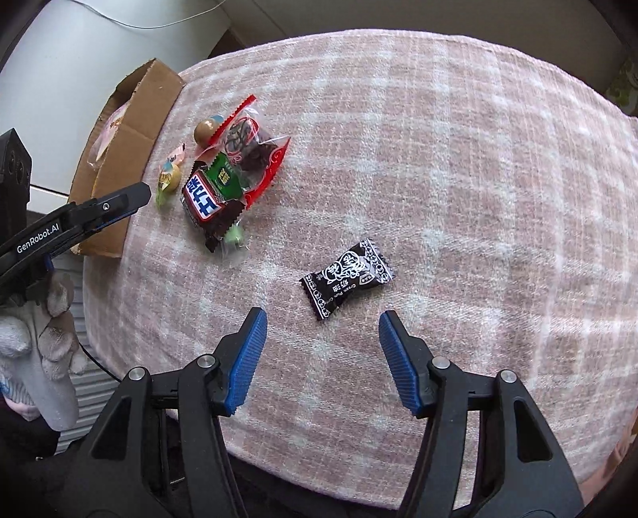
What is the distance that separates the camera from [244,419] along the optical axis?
15.1 cm

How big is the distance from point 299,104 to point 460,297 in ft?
0.589

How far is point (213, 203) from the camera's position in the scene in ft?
0.503

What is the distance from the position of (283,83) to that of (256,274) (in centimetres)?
16.5

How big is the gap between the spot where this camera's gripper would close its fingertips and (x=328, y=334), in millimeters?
18

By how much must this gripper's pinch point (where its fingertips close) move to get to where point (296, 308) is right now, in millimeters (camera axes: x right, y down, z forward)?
(-16, -1, 20)

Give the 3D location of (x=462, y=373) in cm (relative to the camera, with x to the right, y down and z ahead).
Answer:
(4.8, 4.1, 6.5)

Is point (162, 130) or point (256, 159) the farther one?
point (162, 130)

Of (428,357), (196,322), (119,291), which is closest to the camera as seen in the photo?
(428,357)

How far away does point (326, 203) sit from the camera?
6.06 inches

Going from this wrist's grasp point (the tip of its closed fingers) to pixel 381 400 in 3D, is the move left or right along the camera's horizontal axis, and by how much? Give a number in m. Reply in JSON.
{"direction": "right", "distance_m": 0.036}

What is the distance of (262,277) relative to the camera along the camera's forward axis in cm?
16.0

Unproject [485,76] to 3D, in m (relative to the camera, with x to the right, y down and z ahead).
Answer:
(0.132, -0.140, 0.124)

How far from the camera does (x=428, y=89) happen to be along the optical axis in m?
0.139

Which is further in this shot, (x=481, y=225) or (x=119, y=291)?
(x=119, y=291)

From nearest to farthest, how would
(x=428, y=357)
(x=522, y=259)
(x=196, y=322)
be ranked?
(x=428, y=357) → (x=522, y=259) → (x=196, y=322)

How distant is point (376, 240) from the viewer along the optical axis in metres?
0.141

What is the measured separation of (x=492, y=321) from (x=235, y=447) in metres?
0.217

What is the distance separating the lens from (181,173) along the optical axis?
0.204m

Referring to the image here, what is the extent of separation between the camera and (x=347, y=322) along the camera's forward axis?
13.9cm

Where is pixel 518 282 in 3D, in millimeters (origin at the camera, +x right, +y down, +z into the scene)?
(117, 18, 109)

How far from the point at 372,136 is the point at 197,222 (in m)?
0.135

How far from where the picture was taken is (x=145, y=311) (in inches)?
7.75

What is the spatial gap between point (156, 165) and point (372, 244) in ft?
0.824

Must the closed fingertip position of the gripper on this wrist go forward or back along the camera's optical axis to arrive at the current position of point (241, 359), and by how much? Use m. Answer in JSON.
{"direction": "back", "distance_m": 0.052}

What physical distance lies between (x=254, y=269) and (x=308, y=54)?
201 millimetres
